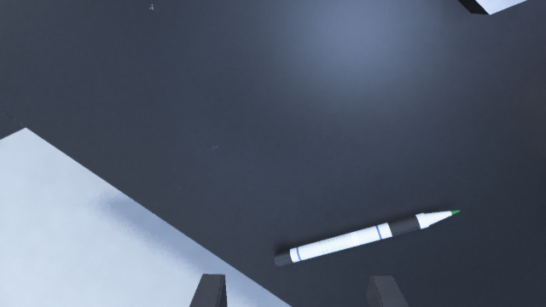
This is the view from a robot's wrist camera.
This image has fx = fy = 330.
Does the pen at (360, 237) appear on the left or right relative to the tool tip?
right
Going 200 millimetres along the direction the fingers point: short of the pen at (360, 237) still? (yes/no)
no
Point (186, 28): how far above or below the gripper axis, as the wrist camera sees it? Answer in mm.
up 96 millimetres
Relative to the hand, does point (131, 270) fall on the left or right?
left
